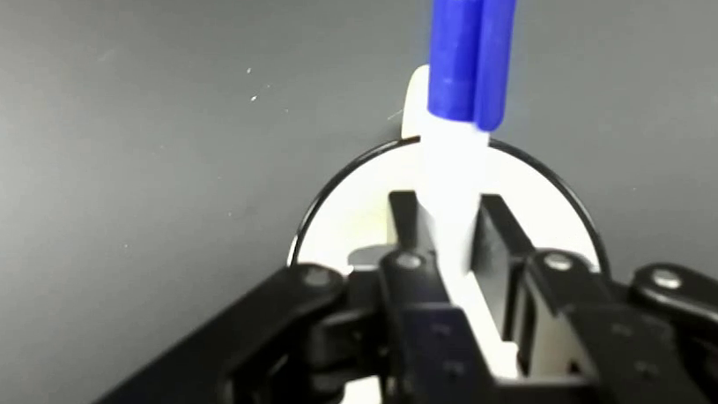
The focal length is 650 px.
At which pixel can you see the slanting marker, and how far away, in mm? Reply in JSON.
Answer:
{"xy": [461, 93], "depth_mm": 144}

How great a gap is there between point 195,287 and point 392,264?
0.547 ft

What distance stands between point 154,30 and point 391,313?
0.734ft

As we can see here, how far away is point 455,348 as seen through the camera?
3.80 inches

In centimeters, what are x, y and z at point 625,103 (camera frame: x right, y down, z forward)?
(11.8, -4.4, 28.9)

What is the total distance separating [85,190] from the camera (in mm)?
277

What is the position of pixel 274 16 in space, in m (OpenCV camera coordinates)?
(-0.038, -0.084, 0.287)

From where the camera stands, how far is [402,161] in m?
0.19

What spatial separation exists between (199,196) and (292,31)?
0.277 ft

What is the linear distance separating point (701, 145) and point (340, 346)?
23.3 cm

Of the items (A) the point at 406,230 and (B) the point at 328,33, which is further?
(B) the point at 328,33

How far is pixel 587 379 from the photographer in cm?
9.9

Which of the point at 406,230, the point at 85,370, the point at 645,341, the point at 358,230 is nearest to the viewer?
the point at 645,341

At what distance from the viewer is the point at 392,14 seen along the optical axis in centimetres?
28.8

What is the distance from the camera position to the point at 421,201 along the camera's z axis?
0.530 ft

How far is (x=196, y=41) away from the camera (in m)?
0.28

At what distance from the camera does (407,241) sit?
0.14m

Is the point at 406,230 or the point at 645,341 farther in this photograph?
the point at 406,230
